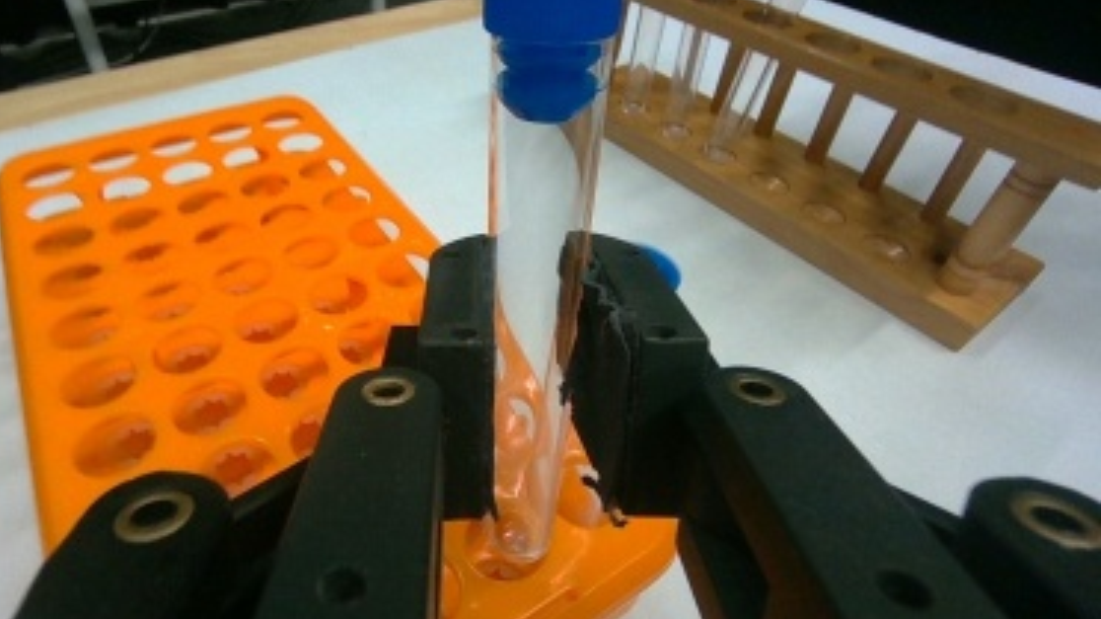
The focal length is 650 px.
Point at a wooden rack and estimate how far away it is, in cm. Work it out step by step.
Pixel: (942, 270)
Edges: (799, 254), (875, 46)
Apparent size = sqrt((875 - 799)**2 + (254 - 46)**2) = 221 px
Real size ~ 9.1 cm
Distance = focal length * real size / apparent size = 650 * 9.1 / 221 = 26.8 cm
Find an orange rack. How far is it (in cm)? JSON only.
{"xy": [217, 250], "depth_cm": 21.0}
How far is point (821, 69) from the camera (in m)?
0.257
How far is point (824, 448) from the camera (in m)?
0.063
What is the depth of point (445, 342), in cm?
7.7
